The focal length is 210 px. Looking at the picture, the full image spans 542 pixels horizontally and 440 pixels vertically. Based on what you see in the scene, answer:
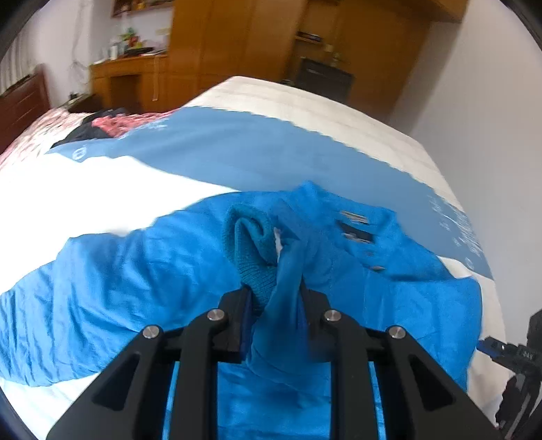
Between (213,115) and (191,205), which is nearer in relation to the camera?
(191,205)

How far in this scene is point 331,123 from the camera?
0.604m

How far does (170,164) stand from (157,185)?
2.04 inches

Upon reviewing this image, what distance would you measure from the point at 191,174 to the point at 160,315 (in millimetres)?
218

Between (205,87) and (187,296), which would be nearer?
(187,296)

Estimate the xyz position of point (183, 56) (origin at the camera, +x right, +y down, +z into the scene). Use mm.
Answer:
(-776, -1443, 1356)

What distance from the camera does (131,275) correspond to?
0.549 ft

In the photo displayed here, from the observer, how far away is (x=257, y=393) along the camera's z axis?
5.28 inches

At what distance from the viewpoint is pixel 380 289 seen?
20.9cm

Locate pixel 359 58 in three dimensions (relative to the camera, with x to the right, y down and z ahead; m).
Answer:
(0.898, -1.664, 1.580)

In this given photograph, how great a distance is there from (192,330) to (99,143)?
46.0 cm

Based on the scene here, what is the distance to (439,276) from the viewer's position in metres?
0.268

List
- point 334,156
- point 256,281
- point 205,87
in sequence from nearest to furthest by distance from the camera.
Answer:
point 256,281 < point 334,156 < point 205,87

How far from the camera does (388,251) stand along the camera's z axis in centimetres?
28.2

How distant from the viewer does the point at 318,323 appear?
7.5cm

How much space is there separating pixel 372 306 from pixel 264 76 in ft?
6.052

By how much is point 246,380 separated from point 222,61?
198.5 centimetres

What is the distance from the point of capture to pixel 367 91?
1832 mm

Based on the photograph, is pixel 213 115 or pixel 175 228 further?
pixel 213 115

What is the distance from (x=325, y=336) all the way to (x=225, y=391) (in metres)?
0.129

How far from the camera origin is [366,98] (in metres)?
1.896

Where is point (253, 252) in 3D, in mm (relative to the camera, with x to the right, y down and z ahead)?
(-9, 17, 111)

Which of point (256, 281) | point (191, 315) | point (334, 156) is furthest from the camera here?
point (334, 156)
